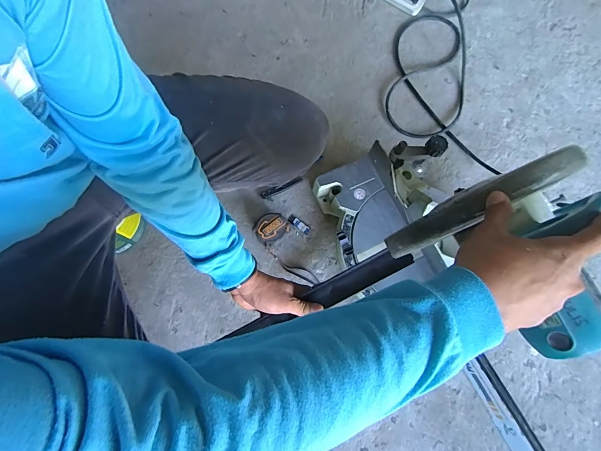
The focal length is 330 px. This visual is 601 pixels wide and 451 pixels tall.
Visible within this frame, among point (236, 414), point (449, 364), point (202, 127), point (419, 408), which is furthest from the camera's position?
point (419, 408)

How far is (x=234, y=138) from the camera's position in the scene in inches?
16.48

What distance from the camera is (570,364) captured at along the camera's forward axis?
2.449 feet

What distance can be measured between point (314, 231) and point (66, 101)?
581 millimetres

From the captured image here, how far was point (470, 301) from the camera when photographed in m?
0.24

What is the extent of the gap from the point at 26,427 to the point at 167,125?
30.1 centimetres

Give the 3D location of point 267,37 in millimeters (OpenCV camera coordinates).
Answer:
(-96, -541, 940)

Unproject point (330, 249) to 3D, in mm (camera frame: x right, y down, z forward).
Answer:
(71, 58, 784)

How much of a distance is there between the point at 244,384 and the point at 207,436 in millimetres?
32

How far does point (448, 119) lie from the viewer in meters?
0.88

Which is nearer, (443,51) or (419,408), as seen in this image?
(419,408)

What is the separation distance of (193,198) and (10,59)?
0.729 ft

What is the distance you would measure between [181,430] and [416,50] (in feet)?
3.47

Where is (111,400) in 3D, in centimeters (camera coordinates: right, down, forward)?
(-10.0, 9.3, 17.3)

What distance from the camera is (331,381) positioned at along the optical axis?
0.20 metres

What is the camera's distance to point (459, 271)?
25.5 cm

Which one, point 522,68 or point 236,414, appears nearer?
point 236,414

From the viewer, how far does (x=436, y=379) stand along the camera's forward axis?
233 millimetres

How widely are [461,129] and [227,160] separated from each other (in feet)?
2.32

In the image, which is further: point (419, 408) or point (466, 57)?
point (466, 57)

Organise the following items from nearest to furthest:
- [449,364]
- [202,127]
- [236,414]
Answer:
[236,414]
[449,364]
[202,127]

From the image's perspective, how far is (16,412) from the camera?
15.1 centimetres

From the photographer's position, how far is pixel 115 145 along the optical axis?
13.09 inches
